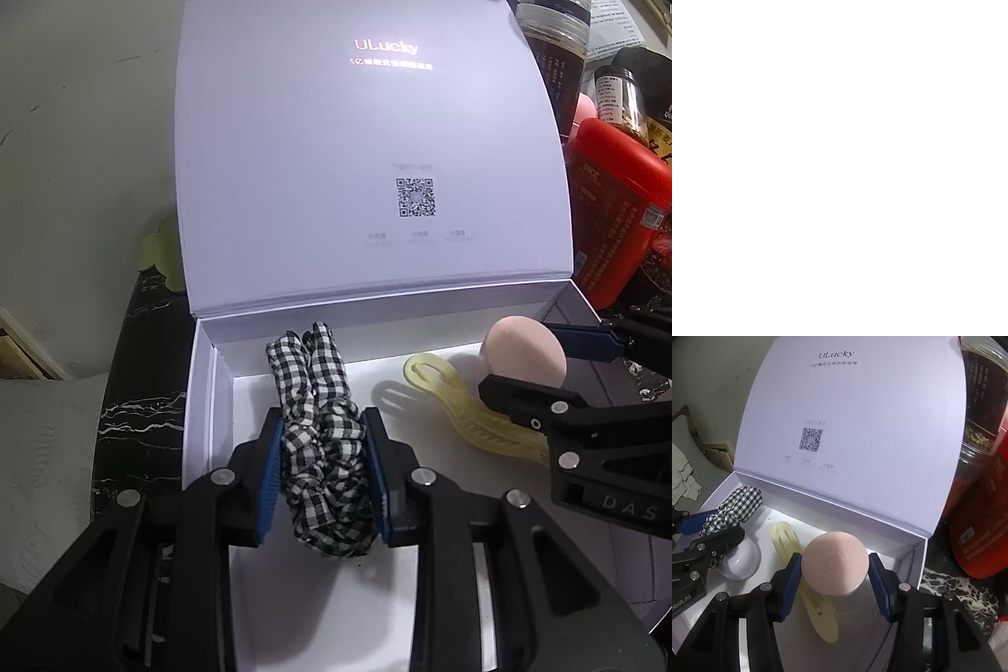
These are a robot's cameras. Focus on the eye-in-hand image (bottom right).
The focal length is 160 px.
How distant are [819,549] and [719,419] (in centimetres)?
74.2

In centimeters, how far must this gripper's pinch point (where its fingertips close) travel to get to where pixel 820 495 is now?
5.4

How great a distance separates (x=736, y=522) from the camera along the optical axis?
123mm

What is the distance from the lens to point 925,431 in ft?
0.292

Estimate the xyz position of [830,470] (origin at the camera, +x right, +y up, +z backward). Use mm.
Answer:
(-7, 26, -119)

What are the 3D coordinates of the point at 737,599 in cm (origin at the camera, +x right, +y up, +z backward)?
(-5.5, -5.1, -6.1)

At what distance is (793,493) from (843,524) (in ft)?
0.175

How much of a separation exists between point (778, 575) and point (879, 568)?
6.4 centimetres

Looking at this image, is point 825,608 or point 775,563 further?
point 775,563

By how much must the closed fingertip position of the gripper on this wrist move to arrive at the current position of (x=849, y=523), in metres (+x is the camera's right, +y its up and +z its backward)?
(0.011, 0.029, -0.009)

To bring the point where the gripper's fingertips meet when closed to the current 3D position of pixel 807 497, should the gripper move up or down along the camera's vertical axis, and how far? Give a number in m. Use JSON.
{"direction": "up", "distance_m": 0.051}

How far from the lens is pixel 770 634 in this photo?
0.140ft

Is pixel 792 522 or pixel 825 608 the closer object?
pixel 825 608

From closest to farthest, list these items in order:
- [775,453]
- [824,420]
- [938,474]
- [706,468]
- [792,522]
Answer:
[938,474] < [824,420] < [775,453] < [792,522] < [706,468]

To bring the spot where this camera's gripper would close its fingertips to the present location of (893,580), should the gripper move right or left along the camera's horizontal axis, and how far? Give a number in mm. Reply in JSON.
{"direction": "right", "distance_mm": 35}

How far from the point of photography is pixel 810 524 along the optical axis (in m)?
0.171

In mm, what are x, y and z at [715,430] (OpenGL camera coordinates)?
(-605, 377, -544)

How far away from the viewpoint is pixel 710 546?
8.8 centimetres

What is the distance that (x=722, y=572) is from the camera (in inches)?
4.52

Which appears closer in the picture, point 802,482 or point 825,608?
point 825,608

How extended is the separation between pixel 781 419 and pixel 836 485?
0.272 ft

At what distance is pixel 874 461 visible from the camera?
106mm

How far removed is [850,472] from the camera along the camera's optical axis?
4.50 inches

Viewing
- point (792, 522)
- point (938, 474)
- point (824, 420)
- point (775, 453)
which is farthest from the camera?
point (792, 522)

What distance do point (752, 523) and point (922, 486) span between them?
7.45 inches

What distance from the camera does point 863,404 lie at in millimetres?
100

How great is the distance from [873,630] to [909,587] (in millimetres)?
74
